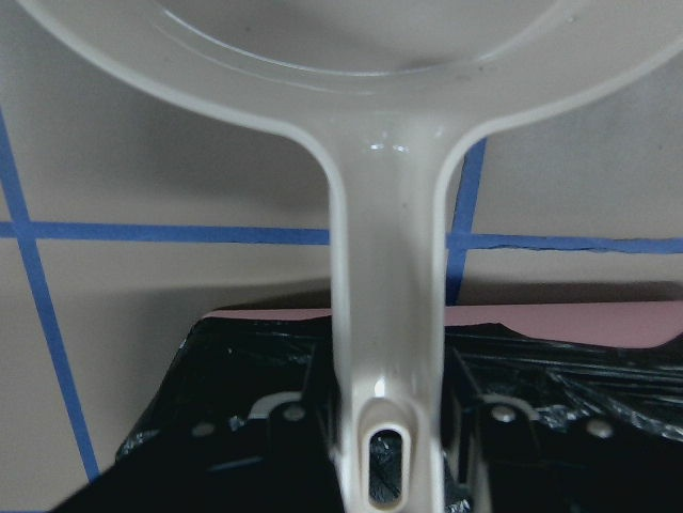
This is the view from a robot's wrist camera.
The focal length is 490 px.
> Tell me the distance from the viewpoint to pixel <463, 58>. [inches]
about 7 inches
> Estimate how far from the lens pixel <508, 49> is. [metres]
about 0.17 metres
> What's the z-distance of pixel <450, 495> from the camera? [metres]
about 0.14 metres
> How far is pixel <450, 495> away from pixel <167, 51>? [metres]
about 0.15 metres
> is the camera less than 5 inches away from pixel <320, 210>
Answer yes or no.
no
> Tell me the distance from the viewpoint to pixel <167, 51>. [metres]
about 0.15 metres
